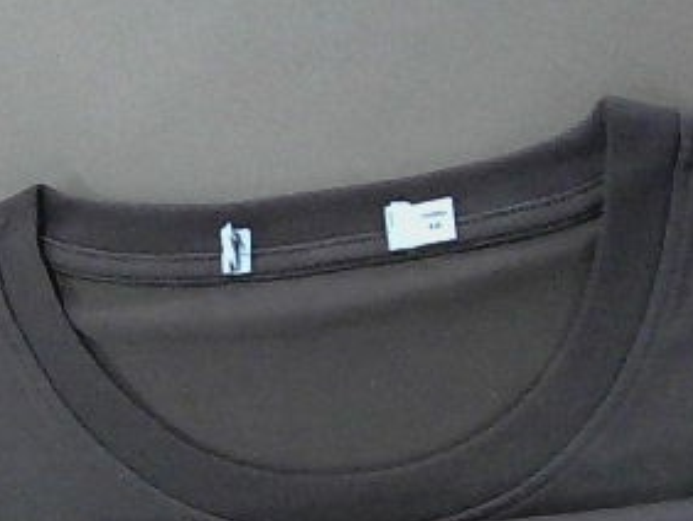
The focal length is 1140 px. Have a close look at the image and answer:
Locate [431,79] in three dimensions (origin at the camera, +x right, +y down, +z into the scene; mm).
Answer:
(24, -51, 321)

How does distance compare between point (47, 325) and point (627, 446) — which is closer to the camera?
point (627, 446)

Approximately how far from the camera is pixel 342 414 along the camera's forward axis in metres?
0.324

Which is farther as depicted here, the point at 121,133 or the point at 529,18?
the point at 121,133

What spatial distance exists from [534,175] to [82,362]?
144 millimetres

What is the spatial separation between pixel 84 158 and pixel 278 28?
0.071 m

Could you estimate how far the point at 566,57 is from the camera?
0.314m

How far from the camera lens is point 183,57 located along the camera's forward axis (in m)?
0.335

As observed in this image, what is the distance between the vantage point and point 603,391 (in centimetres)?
31.0

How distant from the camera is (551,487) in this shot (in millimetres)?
311

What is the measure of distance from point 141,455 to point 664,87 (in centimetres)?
18.1

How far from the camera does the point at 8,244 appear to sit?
342mm

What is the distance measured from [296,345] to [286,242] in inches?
1.18

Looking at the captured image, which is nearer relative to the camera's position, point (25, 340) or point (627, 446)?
point (627, 446)

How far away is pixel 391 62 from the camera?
0.323 meters

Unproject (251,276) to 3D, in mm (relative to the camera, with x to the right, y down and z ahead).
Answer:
(-28, 5, 330)

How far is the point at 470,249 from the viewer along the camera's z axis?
0.318m

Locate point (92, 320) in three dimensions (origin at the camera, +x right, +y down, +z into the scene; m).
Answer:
(-0.077, 0.018, 0.340)

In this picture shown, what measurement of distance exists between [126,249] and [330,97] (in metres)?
0.076

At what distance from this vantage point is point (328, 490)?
0.323 meters

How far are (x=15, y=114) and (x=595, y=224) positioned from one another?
6.91 inches
